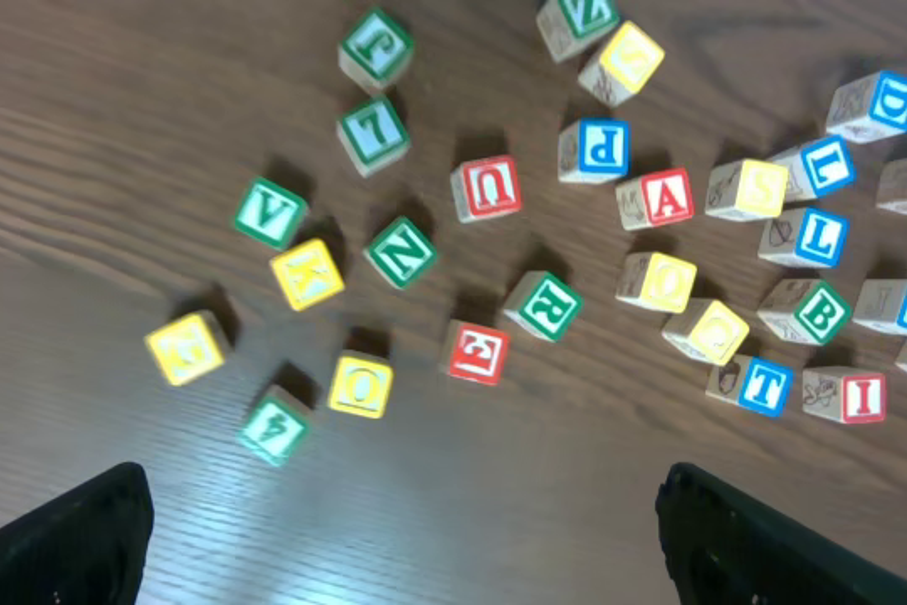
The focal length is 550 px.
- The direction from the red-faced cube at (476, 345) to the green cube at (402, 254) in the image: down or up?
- up
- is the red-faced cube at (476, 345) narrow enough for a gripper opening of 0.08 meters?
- yes
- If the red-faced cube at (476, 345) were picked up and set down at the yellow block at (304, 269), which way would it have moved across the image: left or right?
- left
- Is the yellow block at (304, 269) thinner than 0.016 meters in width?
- no
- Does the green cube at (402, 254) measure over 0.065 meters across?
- no
